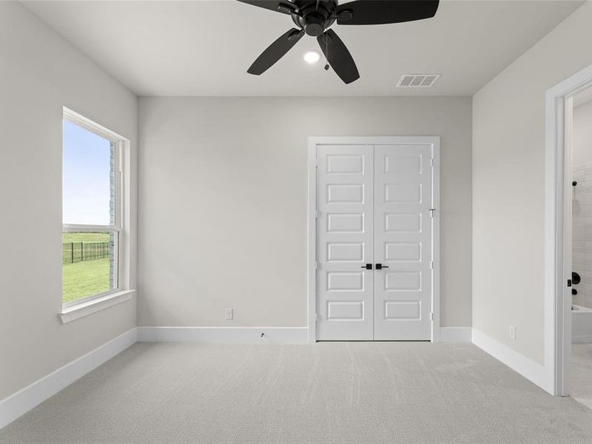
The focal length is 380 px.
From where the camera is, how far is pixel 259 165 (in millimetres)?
4293

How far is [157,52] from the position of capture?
324 centimetres

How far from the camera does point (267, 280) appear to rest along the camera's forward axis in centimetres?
427

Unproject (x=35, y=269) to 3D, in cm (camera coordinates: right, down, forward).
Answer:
(-184, 34, 275)

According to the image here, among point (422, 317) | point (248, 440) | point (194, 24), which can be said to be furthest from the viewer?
point (422, 317)

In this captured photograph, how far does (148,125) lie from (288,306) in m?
2.58

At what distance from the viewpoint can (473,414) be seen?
2519mm

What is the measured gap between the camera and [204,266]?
430 centimetres

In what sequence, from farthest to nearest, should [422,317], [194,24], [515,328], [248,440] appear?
1. [422,317]
2. [515,328]
3. [194,24]
4. [248,440]

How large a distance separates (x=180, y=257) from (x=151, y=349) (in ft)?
3.29

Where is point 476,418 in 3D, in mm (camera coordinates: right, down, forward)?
(1194, 1300, 2459)

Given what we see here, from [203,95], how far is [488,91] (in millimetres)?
3049

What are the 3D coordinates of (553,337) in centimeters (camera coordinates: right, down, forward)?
(194, 87, 278)

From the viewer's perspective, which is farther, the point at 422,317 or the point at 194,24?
the point at 422,317

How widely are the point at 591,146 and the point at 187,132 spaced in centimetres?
464

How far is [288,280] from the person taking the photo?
4.27 metres

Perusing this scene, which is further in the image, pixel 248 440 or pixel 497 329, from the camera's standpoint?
pixel 497 329

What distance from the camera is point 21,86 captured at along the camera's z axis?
2.62 m

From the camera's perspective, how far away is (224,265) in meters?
4.29

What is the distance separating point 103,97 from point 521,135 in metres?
3.82

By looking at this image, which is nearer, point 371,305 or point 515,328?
point 515,328

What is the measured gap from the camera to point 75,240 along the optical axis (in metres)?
3.33

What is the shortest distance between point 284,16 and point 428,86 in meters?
1.93
